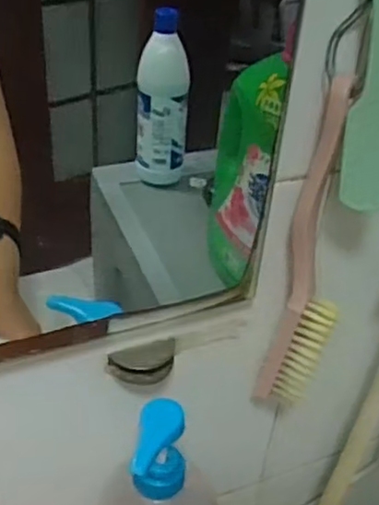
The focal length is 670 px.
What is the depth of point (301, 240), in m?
0.422
